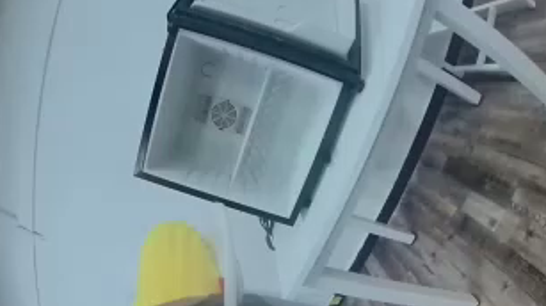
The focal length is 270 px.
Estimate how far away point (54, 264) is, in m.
1.60
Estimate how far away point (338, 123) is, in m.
0.64
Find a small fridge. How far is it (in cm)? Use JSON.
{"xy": [217, 89], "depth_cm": 82.9}
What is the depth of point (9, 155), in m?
1.41
